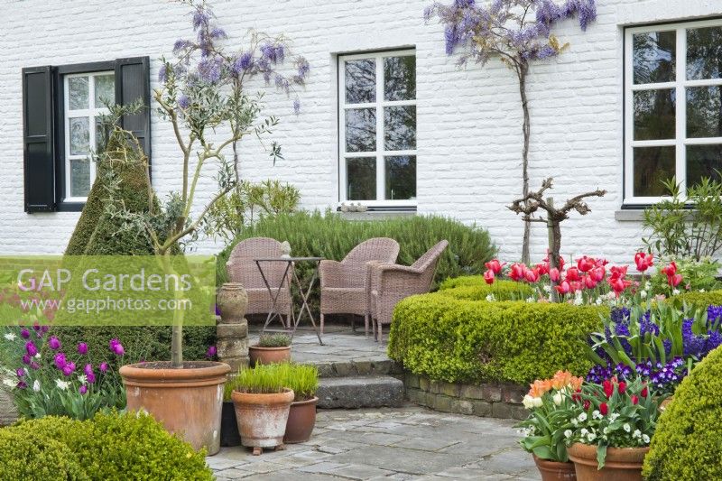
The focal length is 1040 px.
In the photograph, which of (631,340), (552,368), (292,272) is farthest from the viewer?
(292,272)

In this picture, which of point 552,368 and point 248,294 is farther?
point 248,294

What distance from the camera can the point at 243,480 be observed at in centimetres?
509

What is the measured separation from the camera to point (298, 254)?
31.3 ft

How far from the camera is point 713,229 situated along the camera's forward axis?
8.73 meters

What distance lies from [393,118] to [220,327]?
4.83 metres

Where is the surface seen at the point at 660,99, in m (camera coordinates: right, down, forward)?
(2.66, -1.25, 9.25)

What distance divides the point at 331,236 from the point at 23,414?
4.19 m

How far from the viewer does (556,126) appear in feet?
31.3

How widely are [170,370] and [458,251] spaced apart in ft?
14.2

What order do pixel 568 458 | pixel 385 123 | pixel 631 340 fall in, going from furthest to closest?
pixel 385 123 → pixel 631 340 → pixel 568 458

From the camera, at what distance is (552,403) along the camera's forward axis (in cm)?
452

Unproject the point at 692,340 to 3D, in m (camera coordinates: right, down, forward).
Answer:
(1.60, 0.48, 5.02)

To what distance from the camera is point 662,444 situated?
3.79 meters

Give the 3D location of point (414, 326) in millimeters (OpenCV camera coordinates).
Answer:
(366, 584, 7098)

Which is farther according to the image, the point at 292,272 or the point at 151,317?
the point at 292,272

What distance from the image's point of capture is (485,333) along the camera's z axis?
6719 mm

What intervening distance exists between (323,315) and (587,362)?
3.11 meters

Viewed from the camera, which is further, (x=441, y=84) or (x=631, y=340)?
(x=441, y=84)

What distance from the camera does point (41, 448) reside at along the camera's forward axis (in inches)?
138

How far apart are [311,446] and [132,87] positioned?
23.1ft

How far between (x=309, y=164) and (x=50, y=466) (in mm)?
7607

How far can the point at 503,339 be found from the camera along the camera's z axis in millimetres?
6633
